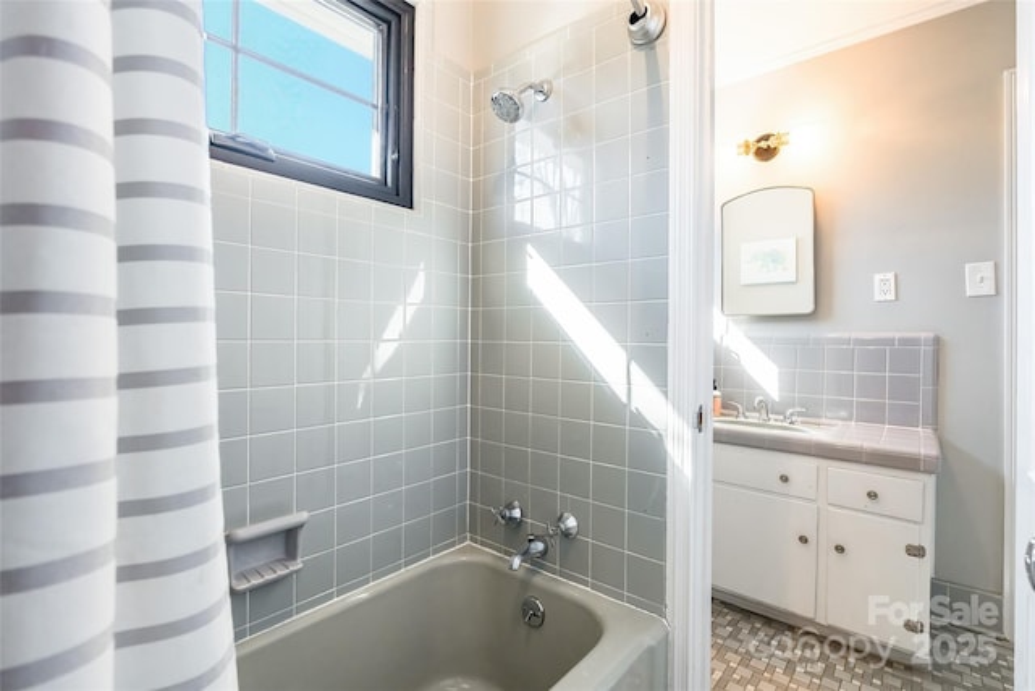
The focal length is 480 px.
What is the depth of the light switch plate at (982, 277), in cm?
188.8
